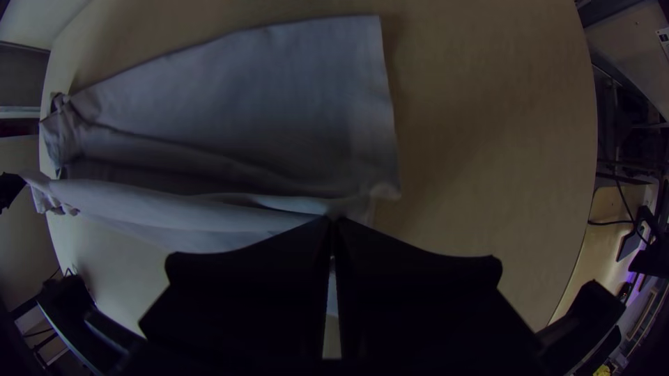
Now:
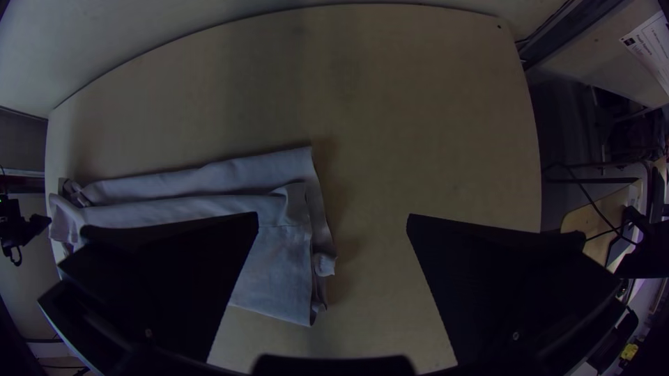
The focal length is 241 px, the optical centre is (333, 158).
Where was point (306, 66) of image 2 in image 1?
out of view
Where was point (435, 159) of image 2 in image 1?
[512, 66]
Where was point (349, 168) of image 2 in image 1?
[422, 51]
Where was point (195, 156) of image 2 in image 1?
[218, 30]
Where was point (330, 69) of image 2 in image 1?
out of view
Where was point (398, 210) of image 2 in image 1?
[475, 113]
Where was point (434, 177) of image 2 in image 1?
[511, 85]
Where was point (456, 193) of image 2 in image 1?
[531, 109]
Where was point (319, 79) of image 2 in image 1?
out of view
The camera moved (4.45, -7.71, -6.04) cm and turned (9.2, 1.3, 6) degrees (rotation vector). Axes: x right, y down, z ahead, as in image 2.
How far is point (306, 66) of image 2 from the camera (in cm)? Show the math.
Match in image 1: out of view, so can't triangulate
Depth by eye ≈ 26.1 cm
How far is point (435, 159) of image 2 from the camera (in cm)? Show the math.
Match in image 1: (512, 66)
Lens distortion: too large to triangulate
Depth by eye ≈ 24.4 cm
